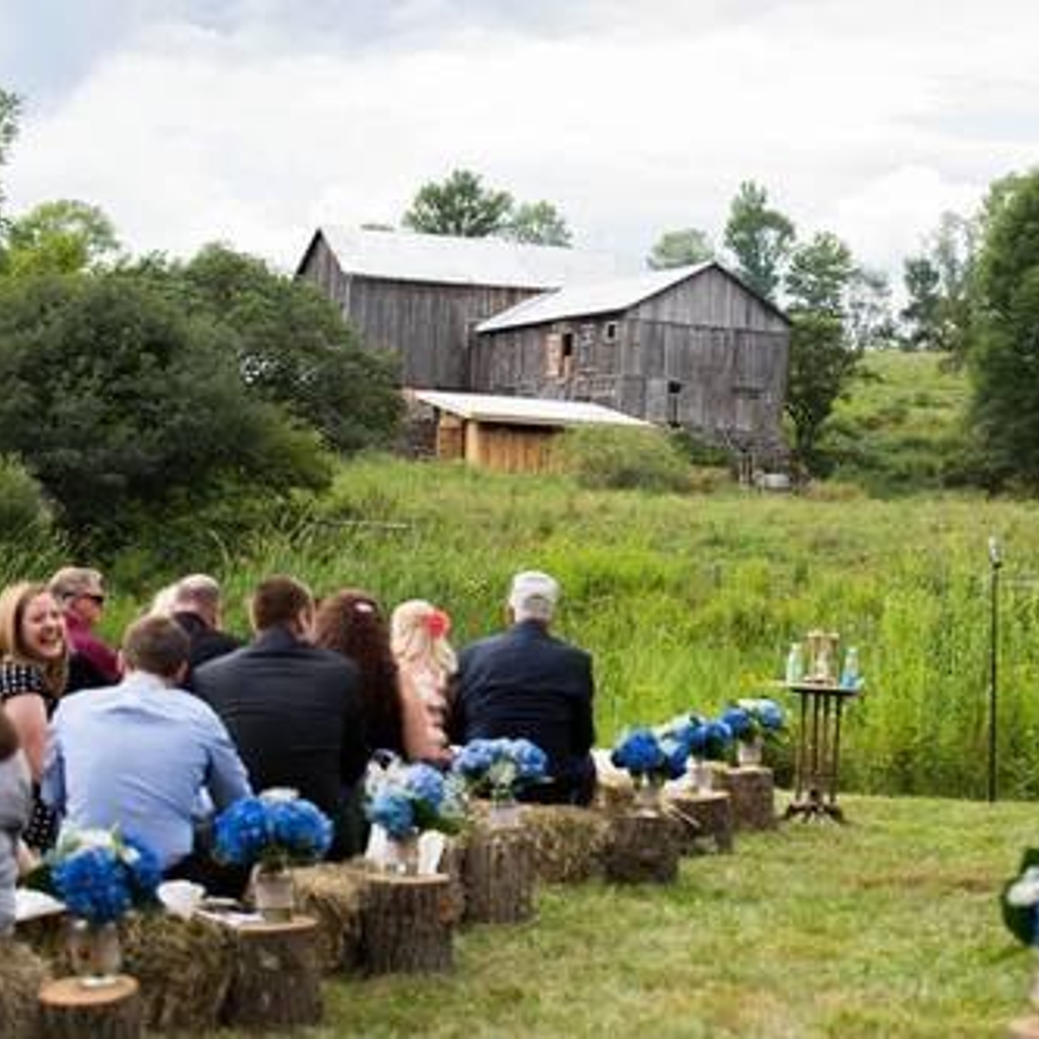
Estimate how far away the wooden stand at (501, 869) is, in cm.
837.5
